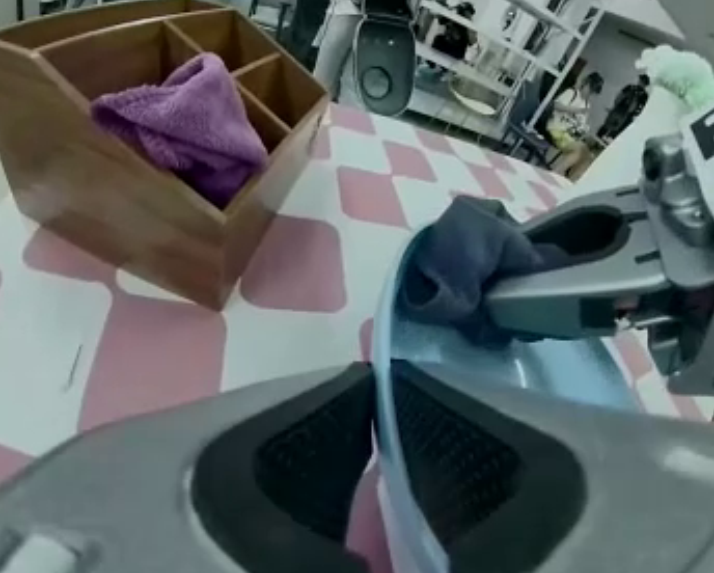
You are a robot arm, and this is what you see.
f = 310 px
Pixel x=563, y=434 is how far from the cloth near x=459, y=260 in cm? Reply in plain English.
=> The distance separating the cloth near x=459, y=260 and pixel x=563, y=434 is roughly 10.0 cm.
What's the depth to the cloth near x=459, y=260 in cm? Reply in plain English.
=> The z-distance from the camera to the cloth near x=459, y=260 is 15.2 cm.
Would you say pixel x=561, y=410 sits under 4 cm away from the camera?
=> no
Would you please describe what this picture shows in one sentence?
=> Two robotic grippers work over a pink and white checkered surface, one gripping the edge of a light blue dish and the other holding a dark cloth against it, beside a wooden organizer with a purple cloth in it.
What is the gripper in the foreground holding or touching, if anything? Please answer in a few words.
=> The rim of a light blue dish
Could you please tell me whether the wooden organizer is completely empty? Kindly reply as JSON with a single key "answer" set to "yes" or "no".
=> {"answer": "no"}
